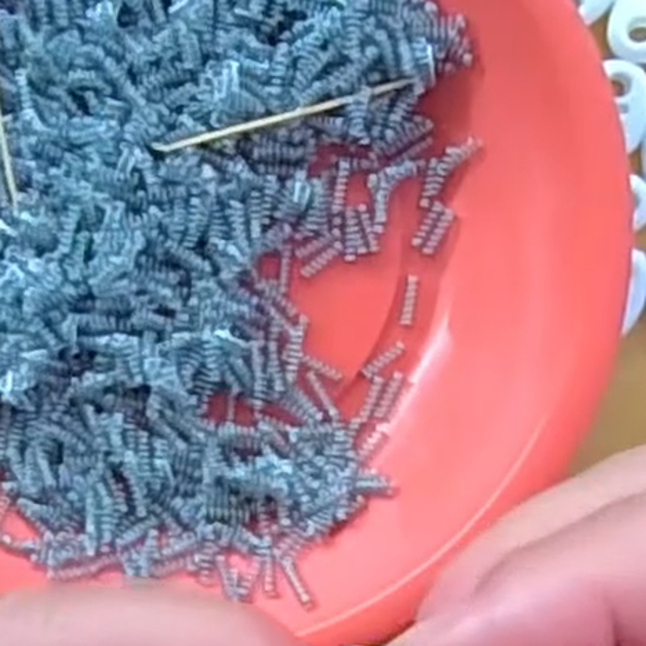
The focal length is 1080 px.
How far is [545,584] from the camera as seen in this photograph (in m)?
0.122

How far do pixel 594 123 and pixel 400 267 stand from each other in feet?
0.172

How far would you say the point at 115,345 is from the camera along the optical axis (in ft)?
0.801

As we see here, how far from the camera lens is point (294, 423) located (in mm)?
249

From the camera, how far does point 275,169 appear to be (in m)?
0.249

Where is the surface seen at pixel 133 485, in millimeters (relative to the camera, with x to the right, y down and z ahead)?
(-44, 38, 247)

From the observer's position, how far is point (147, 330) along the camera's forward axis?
0.244m

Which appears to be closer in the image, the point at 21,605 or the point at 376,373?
the point at 21,605

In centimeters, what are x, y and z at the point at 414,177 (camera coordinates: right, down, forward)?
(2.1, -3.4, 25.2)

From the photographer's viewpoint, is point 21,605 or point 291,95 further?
point 291,95

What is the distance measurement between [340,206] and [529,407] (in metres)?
0.062

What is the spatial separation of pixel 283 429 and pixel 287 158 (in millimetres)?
63

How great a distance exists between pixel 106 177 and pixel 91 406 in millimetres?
54

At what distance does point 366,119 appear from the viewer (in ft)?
0.804

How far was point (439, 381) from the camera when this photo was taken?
0.245m

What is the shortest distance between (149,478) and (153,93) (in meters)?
0.090

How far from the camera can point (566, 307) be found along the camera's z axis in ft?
0.764

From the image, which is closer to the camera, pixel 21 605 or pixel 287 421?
pixel 21 605

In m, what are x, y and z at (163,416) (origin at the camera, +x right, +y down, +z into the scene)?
(-0.037, 0.021, 0.246)

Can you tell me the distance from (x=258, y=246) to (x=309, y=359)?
0.094 feet

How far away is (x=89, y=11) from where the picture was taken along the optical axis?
24.7cm
